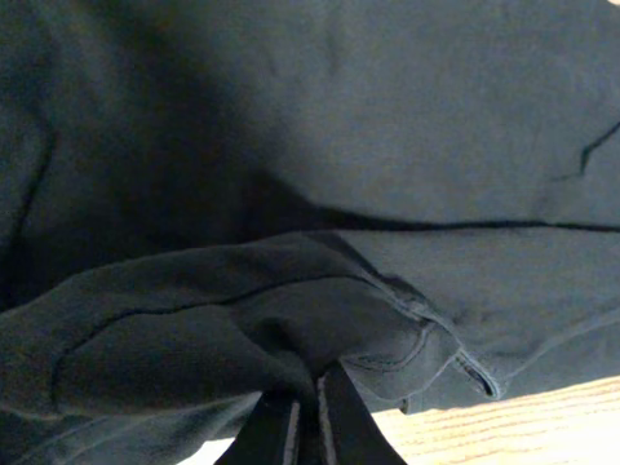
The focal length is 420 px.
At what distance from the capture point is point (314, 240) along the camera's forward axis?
0.171 metres

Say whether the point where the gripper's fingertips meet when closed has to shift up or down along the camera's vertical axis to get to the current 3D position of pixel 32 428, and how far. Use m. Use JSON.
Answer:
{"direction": "down", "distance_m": 0.019}

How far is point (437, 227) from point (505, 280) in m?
0.041

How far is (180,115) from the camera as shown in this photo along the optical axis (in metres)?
0.159

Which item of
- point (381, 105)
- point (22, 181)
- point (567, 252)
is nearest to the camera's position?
point (22, 181)

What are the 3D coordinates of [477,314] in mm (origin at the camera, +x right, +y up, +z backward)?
(76, -37, -192)

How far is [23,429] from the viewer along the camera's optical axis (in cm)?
11.1

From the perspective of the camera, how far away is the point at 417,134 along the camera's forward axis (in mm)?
194

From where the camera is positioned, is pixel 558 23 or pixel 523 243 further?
pixel 558 23

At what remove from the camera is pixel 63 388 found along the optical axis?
0.319 ft

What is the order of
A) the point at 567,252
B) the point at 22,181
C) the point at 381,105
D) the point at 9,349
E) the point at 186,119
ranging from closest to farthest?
1. the point at 9,349
2. the point at 22,181
3. the point at 186,119
4. the point at 381,105
5. the point at 567,252

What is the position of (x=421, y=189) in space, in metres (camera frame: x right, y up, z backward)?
(0.051, 0.020, -0.193)

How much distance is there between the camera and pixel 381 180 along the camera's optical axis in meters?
0.186

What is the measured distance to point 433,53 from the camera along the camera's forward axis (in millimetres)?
202

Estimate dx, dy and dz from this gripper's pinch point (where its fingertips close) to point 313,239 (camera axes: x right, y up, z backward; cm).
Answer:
(0.4, 3.1, -7.6)

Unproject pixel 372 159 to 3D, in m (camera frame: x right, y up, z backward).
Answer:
(0.027, 0.032, -0.185)

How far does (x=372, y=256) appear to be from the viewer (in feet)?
0.586

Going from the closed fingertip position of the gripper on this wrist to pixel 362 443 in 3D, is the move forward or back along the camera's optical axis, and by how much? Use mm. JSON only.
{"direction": "back", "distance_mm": 37}

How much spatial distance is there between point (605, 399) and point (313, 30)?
234 mm

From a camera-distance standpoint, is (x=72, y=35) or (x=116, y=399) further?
(x=72, y=35)

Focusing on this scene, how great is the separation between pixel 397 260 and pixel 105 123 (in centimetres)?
12.7

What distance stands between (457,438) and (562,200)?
0.436ft

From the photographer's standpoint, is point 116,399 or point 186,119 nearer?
point 116,399

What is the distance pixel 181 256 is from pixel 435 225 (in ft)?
0.378

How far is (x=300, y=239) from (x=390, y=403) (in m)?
0.075

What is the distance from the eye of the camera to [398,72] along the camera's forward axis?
0.632 ft

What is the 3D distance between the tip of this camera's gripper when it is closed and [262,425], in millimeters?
32
